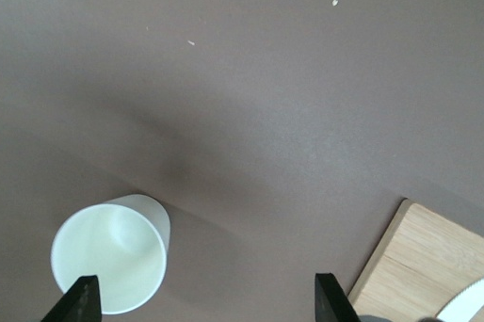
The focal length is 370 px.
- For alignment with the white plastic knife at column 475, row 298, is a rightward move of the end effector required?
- Yes
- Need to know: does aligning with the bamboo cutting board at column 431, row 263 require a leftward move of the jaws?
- No
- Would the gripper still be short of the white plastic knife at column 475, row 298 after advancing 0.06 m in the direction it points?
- Yes
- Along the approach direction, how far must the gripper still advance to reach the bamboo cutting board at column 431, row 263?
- 13.0 cm
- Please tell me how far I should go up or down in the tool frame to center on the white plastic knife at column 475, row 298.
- Down 8.3 cm
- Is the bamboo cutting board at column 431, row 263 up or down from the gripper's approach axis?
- Down
